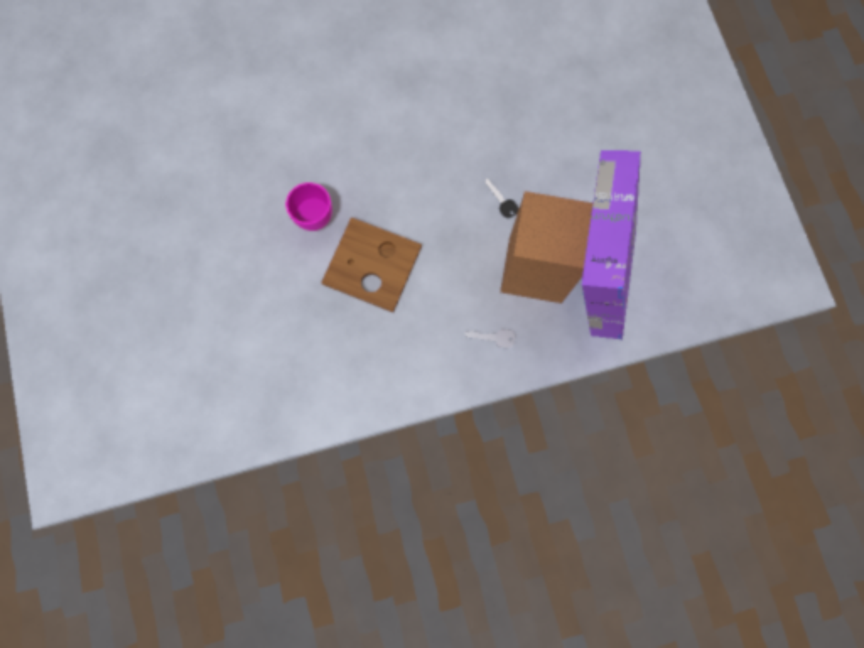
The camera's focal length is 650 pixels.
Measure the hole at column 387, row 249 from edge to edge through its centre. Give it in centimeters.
1.8

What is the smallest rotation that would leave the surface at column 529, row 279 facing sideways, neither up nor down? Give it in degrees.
0

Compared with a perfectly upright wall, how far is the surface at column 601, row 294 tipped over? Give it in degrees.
1

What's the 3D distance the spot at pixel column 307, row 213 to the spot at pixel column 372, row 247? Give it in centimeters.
7.9

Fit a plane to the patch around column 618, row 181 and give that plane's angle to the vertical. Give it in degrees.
74

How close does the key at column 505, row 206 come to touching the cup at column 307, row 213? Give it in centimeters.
16.8

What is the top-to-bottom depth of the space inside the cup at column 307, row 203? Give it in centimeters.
2.8

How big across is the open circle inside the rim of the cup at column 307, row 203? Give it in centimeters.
4.2

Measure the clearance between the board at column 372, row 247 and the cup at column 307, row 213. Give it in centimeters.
1.9

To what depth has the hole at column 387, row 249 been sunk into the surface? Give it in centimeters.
0.7

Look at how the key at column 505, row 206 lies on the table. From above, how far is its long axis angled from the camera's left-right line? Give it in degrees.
55

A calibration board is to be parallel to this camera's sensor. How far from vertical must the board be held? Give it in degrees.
77

